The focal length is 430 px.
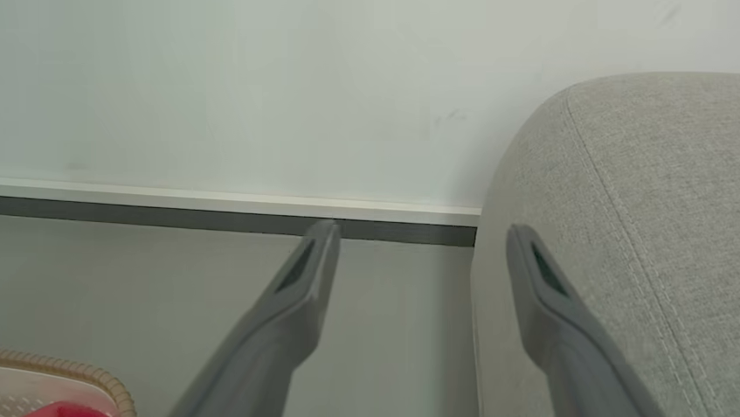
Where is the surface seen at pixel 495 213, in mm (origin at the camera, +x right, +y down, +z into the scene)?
(96, 4, 323)

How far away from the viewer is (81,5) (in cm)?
46.7

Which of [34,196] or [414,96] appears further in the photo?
[34,196]

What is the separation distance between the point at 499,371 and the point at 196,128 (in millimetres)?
454

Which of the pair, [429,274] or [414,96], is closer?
[414,96]

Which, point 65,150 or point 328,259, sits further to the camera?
point 65,150

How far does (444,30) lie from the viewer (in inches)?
16.95

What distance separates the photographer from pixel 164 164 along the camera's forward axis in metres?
0.592

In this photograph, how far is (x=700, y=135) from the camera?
213 mm

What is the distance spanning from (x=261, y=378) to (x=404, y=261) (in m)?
0.536

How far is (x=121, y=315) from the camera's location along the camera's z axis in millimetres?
540

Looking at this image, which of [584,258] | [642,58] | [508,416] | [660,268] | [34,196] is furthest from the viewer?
[34,196]

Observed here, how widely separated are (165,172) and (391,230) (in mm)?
308

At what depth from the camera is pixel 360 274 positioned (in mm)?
587

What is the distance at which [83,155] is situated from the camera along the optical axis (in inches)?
23.59

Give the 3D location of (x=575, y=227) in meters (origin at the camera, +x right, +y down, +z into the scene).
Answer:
(0.110, 0.010, 0.219)

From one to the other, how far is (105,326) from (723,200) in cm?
60.0

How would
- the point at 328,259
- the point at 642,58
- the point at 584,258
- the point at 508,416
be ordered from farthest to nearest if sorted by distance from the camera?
the point at 642,58, the point at 508,416, the point at 584,258, the point at 328,259

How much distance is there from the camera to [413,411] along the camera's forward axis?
44.6 cm

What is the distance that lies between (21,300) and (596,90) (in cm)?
66.4

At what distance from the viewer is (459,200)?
0.572 metres

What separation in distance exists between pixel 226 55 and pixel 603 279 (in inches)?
17.32

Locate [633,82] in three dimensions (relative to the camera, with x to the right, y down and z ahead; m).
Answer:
(0.187, -0.090, 0.283)
